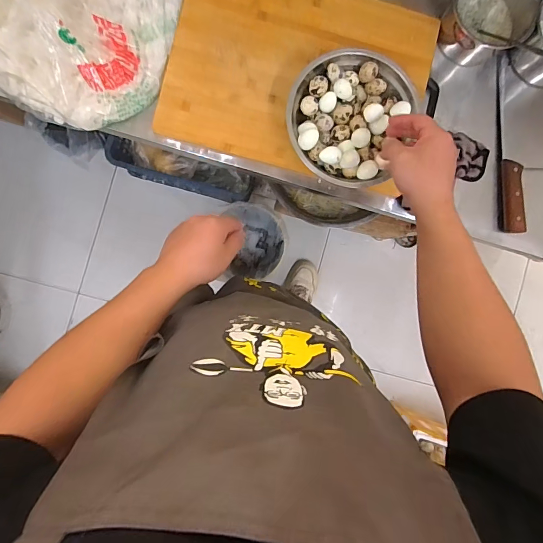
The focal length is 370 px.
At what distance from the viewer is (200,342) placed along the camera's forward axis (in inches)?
13.75

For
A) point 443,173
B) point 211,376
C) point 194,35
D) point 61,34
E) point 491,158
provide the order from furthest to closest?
point 491,158
point 194,35
point 61,34
point 443,173
point 211,376

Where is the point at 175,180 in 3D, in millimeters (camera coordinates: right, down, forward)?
(-273, -262, 1074)

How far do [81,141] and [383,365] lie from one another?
113.6 centimetres

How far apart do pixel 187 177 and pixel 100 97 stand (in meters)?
0.530

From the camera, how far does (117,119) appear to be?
551 mm

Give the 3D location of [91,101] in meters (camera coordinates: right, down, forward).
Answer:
(-0.254, -0.242, 0.530)

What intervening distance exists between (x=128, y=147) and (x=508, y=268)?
4.478ft

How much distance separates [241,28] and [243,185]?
0.450 m

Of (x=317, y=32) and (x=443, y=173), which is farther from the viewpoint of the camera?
(x=317, y=32)

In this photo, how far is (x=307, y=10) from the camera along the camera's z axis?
547mm

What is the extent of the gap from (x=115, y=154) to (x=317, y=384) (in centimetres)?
98.6

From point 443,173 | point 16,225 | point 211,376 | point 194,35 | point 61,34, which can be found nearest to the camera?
point 211,376

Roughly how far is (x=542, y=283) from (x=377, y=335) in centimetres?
87.8

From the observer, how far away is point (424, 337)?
408 mm

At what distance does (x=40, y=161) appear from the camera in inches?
50.03

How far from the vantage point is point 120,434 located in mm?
254

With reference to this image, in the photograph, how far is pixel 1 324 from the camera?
4.130ft

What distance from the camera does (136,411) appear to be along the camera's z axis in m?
0.275

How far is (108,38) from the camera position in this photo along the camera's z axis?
0.518m

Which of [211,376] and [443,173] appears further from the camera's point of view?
[443,173]

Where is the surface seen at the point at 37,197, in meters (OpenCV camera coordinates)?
(-0.786, -0.253, 1.291)

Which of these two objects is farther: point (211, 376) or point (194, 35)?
point (194, 35)
